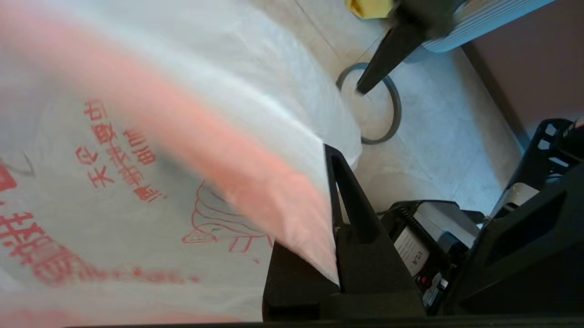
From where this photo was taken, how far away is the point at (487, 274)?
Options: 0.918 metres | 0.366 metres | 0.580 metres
0.366 metres
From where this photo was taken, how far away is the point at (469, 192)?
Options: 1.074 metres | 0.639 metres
1.074 metres
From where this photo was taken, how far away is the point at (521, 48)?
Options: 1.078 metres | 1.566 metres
1.078 metres
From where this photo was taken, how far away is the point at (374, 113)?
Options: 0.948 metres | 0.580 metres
0.948 metres
